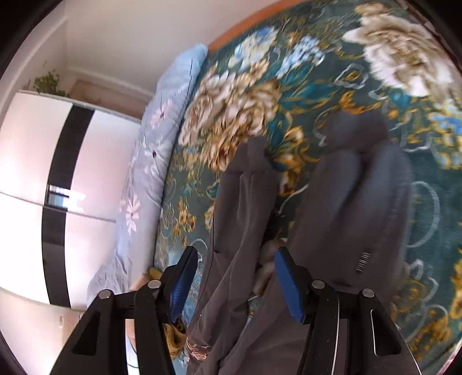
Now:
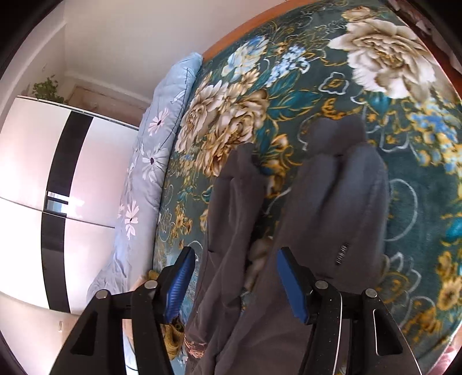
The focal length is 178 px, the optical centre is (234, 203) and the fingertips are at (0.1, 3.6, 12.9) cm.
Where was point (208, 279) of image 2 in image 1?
[212, 280]
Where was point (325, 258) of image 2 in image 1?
[345, 265]
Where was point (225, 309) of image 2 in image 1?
[231, 314]
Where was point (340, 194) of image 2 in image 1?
[364, 195]
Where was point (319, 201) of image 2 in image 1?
[340, 201]
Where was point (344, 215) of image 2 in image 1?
[369, 218]
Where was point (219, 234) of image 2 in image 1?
[226, 233]
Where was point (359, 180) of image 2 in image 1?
[384, 181]
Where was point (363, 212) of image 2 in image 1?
[387, 217]
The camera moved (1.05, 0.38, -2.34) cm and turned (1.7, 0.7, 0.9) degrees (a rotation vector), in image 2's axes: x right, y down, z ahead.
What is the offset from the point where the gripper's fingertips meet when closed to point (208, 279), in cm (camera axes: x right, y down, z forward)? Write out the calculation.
Same point in image 1: (212, 280)
Lens distortion: small
With the camera's turn undone = (212, 280) rotated by (-1.7, -0.7, -0.9) degrees = (211, 287)
Disparity in y = 287 - 279 = 8 px, too small to triangulate
Depth by eye ≈ 31.5 cm
Right of the camera ≈ -5.1 cm
Down from the camera ≈ 14.5 cm
Offset = (right, down, depth) - fingertips = (-5.1, 14.5, 31.5) - (0.1, 3.6, 12.9) = (-5.2, 10.9, 18.6) cm
If I closed now, would that point be between the fingertips? no
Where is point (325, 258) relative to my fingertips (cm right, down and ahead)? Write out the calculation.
Same point in image 1: (345, 265)
Lens distortion: too large to triangulate
Depth by eye ≈ 16.0 cm
Right of the camera ≈ 9.4 cm
Down from the camera ≈ 5.7 cm
Offset = (right, down, depth) - fingertips = (9.4, 5.7, 16.0) - (0.1, 3.6, 12.9) = (9.3, 2.1, 3.1) cm
If I closed now, would that point be between the fingertips? no
